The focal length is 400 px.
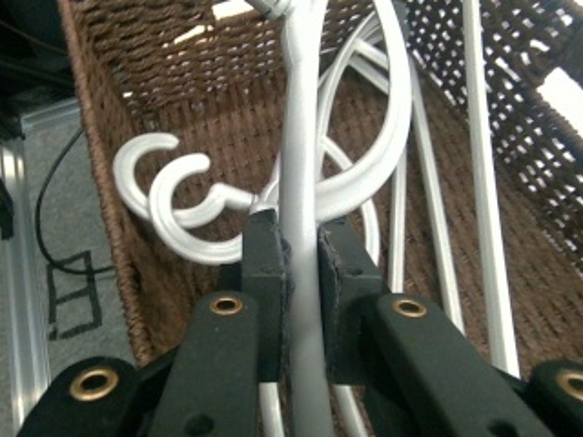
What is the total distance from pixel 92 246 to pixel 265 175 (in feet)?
2.817

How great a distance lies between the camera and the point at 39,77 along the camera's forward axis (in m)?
1.071

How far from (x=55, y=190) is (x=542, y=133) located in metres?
1.151

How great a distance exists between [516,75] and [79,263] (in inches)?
39.77

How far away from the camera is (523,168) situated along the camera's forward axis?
11.37 inches

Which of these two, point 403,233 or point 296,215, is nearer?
point 296,215

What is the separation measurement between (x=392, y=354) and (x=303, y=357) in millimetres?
24

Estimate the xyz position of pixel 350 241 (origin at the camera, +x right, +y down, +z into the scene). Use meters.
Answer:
(0.014, 0.005, 0.094)

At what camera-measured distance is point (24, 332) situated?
898 mm

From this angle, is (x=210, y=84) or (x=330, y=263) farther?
(x=210, y=84)

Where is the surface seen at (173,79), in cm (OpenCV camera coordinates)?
(-9.4, -11.1, 30.8)

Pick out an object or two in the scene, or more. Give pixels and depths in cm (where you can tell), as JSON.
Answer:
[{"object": "grey hanger", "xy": [297, 137]}, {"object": "basket wall", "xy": [102, 155], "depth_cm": 18.2}, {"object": "metal rail", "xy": [22, 301], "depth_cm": 93.0}]

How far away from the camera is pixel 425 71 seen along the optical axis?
0.347 m

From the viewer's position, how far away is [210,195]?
0.226m

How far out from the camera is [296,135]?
106 millimetres

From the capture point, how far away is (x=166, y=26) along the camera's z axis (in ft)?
0.888

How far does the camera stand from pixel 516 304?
0.264 metres
